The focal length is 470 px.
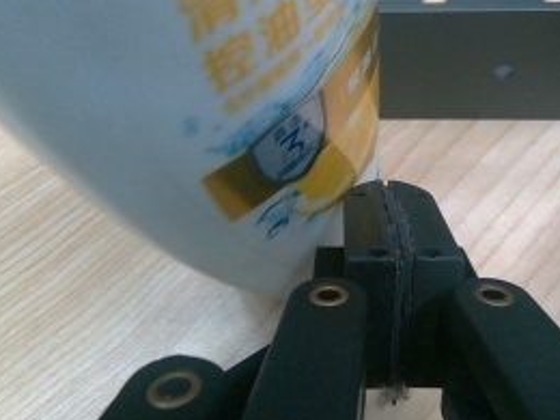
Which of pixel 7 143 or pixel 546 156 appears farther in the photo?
pixel 7 143

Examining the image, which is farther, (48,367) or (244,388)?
(48,367)

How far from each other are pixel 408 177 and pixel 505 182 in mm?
27

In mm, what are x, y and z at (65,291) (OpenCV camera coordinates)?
(-58, 22, 137)

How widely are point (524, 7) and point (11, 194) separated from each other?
156 millimetres

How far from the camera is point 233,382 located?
64 millimetres

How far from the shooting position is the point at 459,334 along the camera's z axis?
0.07 m

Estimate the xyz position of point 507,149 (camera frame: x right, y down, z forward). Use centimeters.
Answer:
(6.7, -1.8, 13.0)

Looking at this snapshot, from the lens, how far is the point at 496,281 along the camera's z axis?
2.85 inches

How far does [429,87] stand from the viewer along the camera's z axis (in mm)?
127

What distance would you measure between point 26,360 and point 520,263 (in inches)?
5.13

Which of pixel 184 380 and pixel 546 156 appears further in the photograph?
pixel 546 156

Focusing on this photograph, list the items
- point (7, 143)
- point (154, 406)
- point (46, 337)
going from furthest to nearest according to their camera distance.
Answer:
point (7, 143) > point (46, 337) > point (154, 406)

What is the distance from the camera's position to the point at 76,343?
12.9 cm

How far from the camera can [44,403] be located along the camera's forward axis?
4.86 inches

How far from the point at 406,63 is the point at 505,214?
1.93 inches

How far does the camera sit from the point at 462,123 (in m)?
0.14

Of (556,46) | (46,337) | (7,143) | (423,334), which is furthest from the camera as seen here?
(7,143)

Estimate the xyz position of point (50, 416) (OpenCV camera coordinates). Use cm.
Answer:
(-5.5, 5.0, 12.2)

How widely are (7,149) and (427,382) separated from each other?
0.499 feet

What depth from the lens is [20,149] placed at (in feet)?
0.54

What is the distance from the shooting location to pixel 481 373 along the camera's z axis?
0.197ft
